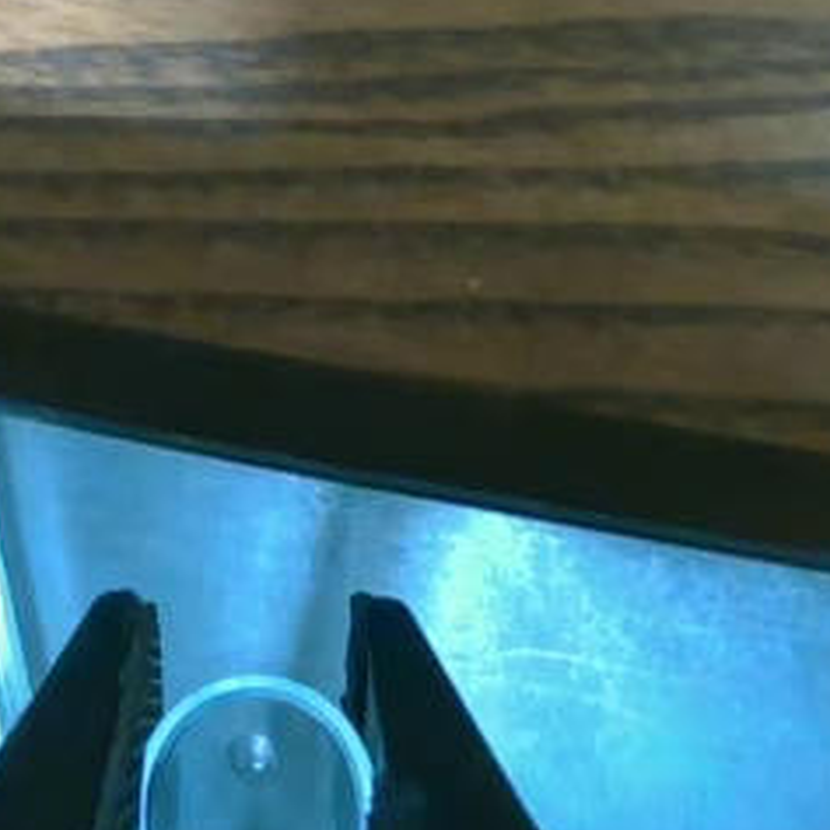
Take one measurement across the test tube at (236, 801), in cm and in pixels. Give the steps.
Real size ≈ 1.4 cm
Edge pixels: (141, 801), (369, 801)
Size in the image = 369 - 141 = 228 px
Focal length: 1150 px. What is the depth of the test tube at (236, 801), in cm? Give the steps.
Distance from the camera = focal length · real size / size in the image = 1150 · 1.4 / 228 = 7.1 cm
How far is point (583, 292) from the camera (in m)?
0.133
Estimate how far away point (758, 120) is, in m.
0.123
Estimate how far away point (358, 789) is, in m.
0.072
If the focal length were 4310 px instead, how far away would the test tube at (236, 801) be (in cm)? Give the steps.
Distance from the camera = focal length · real size / size in the image = 4310 · 1.4 / 228 = 26.5 cm
